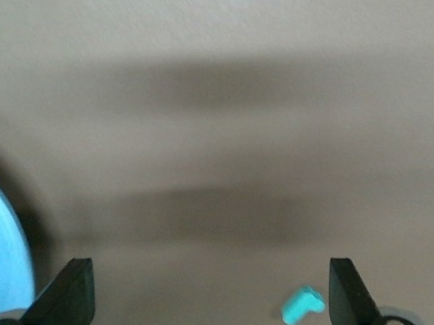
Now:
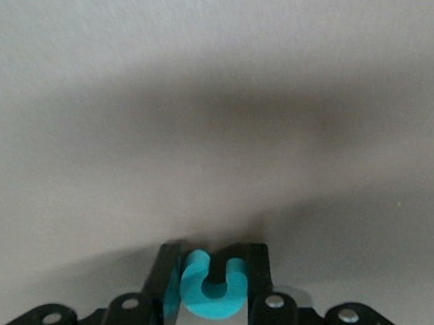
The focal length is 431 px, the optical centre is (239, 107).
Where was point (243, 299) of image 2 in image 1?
on the gripper
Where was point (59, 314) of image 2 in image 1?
on the gripper
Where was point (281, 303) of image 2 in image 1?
on the gripper
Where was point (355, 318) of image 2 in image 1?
on the gripper
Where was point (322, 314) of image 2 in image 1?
on the gripper
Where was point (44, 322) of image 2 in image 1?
on the gripper
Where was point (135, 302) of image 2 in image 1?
on the gripper
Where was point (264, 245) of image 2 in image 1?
on the gripper
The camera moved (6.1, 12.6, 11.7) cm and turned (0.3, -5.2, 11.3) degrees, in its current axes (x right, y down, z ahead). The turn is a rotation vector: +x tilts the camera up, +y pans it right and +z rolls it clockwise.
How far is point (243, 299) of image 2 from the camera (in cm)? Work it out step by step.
Match in image 1: it moves with the camera, so can't triangulate
Depth ≈ 14.8 cm
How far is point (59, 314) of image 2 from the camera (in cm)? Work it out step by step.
Match in image 1: it moves with the camera, so can't triangulate
Depth ≈ 11.0 cm
